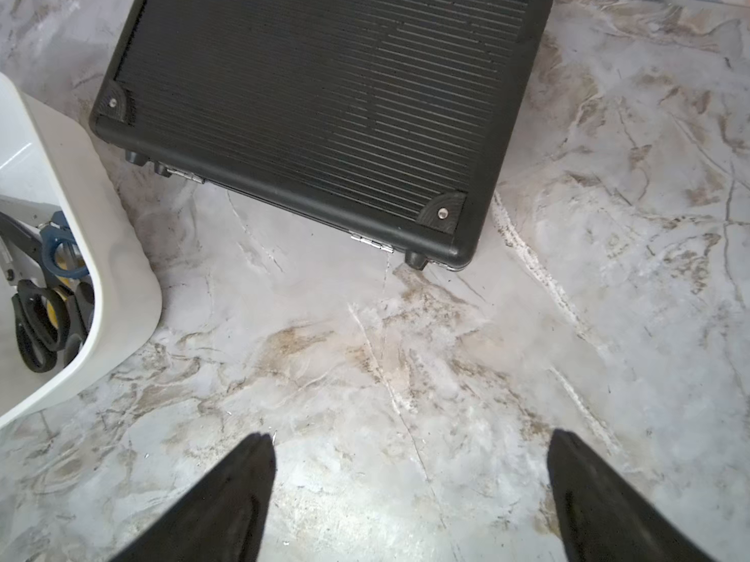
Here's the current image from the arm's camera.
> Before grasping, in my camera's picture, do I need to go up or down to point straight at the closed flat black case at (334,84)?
Up.
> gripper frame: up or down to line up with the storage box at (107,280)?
Down.
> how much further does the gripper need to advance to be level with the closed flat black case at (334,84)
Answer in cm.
18.8 cm.
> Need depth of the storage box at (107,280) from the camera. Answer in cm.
23.6 cm.
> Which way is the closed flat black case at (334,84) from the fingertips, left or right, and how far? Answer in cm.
Left: 5.5 cm.
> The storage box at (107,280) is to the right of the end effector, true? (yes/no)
No.
